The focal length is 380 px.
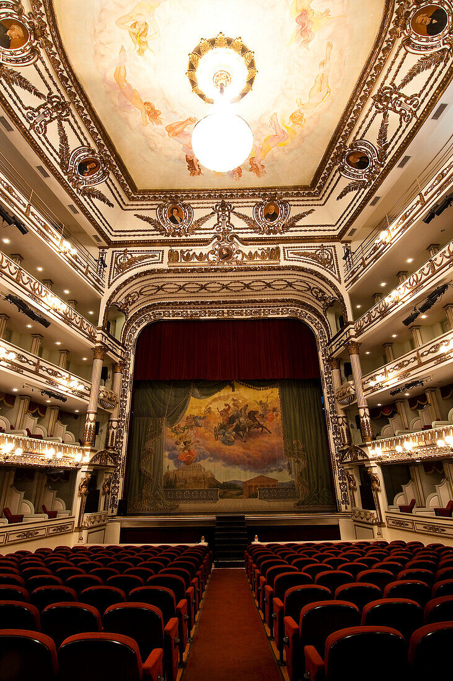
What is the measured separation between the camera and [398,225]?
11797 mm

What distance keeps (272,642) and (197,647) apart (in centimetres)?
84

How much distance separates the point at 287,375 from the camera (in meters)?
17.9

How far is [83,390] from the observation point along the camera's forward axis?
1393 cm

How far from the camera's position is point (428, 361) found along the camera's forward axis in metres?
11.0

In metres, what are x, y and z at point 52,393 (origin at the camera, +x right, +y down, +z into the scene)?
(-5.63, 1.71, 12.15)

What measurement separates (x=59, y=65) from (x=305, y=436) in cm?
1655

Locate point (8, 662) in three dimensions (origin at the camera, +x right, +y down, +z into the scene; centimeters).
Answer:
(-116, 172, 200)

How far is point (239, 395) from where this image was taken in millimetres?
18625

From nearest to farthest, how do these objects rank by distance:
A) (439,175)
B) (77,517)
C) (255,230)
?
1. (439,175)
2. (77,517)
3. (255,230)

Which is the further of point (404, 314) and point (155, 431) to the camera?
point (155, 431)

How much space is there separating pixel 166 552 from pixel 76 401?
27.5ft

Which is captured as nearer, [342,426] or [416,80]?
[416,80]

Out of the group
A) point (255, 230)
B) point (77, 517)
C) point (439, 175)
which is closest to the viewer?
point (439, 175)

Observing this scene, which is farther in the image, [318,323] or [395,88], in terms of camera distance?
[318,323]

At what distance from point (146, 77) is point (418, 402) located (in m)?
14.2

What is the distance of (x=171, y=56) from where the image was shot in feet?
35.9

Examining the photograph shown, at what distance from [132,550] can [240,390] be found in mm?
11398

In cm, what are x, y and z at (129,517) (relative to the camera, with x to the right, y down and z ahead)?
(-366, 668, 1413)

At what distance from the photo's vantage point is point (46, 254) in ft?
41.1

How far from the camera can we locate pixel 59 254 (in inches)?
491

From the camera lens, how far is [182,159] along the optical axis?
14.1 metres

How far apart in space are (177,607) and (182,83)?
13342mm
